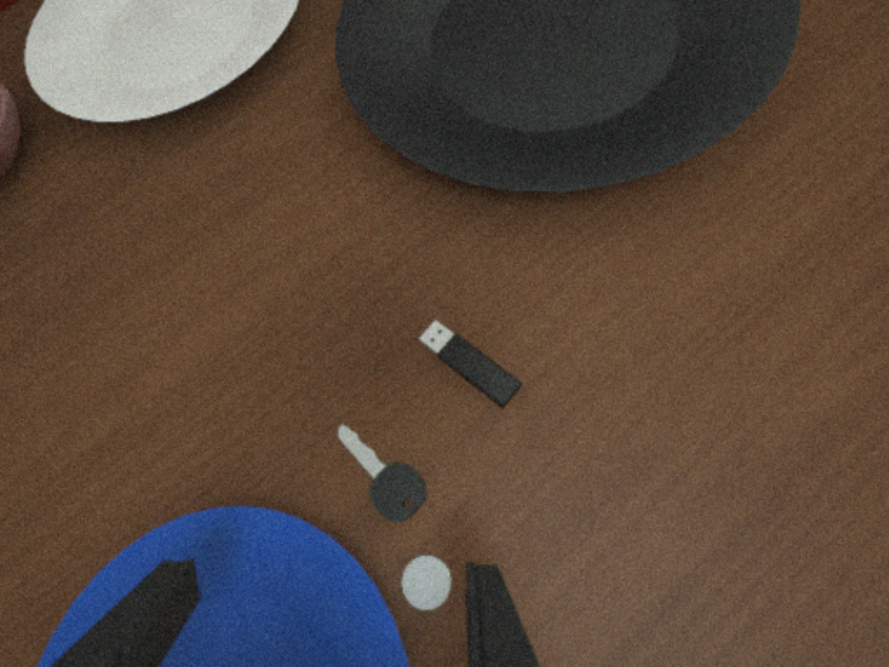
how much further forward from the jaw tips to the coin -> 1.7 inches
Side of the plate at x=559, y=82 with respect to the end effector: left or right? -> right
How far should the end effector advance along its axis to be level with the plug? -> 3.5 inches
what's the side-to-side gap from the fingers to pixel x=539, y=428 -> right: 2.9 inches
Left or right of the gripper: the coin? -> right
